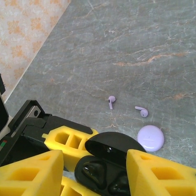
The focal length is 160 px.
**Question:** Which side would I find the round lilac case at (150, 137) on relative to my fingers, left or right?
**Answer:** right

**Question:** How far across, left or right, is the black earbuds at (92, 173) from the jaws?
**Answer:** left by 0.2 centimetres

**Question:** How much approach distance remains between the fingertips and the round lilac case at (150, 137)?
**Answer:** 16.5 centimetres

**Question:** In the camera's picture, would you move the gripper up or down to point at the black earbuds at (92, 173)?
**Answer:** down

